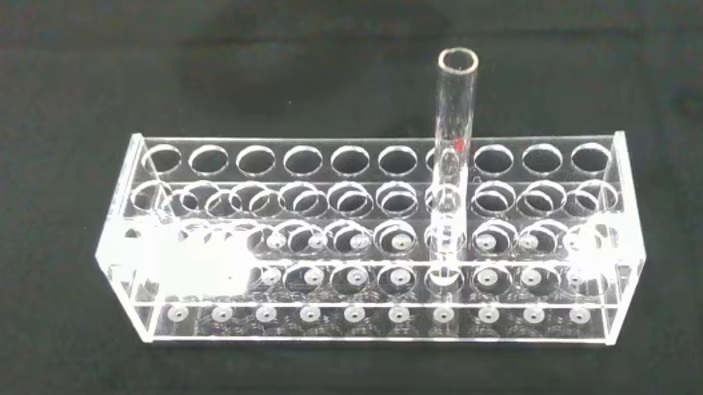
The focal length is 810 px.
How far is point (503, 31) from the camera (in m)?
0.571
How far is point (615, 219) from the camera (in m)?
0.382
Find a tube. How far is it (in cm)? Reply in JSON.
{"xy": [459, 62], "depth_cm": 33.2}
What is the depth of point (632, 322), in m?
0.433
